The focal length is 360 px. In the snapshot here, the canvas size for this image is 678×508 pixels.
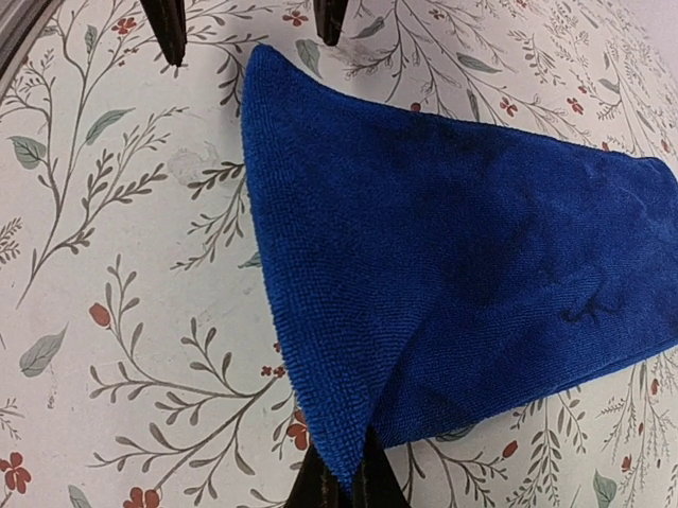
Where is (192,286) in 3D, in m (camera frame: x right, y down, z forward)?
(-0.056, 0.013, 0.131)

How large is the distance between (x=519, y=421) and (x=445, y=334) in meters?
0.064

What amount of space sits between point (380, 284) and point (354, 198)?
33mm

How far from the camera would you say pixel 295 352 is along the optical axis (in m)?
0.081

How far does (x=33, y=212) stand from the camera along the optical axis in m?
0.122

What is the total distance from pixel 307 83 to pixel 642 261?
216 millimetres

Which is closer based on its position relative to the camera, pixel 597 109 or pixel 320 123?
pixel 320 123

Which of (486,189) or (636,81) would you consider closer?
(486,189)

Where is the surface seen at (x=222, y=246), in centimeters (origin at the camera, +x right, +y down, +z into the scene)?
(-4.6, -0.3, 13.7)

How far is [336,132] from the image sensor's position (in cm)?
13.9

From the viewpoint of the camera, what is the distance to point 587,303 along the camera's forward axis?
153 millimetres

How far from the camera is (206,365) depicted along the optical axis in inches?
4.87

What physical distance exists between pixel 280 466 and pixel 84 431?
0.079 meters

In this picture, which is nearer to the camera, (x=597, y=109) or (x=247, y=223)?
(x=247, y=223)

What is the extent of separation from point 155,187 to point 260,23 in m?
0.115

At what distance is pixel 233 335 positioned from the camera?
0.129m

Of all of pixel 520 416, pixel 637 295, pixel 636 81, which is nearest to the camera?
pixel 520 416

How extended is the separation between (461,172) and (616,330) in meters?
0.122

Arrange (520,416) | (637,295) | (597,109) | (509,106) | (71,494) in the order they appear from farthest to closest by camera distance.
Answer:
(597,109), (509,106), (637,295), (520,416), (71,494)

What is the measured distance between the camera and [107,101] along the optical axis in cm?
14.4

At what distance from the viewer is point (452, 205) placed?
152mm

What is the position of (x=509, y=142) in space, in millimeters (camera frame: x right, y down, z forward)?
(92, -60, 175)

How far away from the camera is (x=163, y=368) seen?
0.393 feet
